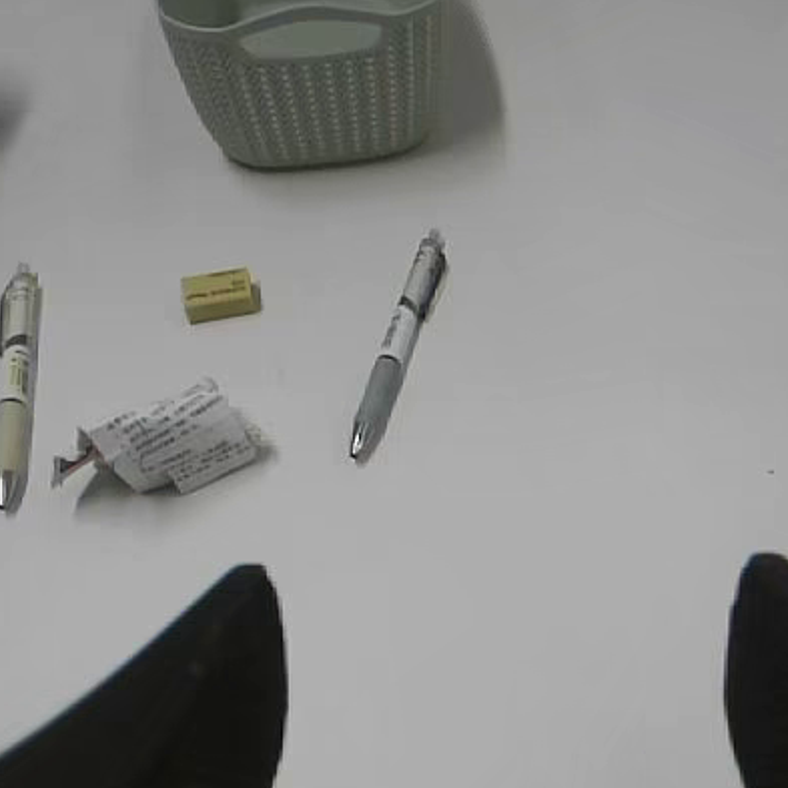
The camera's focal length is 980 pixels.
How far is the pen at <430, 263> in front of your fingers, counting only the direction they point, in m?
0.374 m
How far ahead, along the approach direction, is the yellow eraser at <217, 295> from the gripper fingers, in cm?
35.1 cm
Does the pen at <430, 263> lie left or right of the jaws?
left
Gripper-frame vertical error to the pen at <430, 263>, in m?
0.053 m down
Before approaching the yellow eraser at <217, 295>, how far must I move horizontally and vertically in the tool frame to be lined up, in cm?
13.2 cm to the left / 6.2 cm down
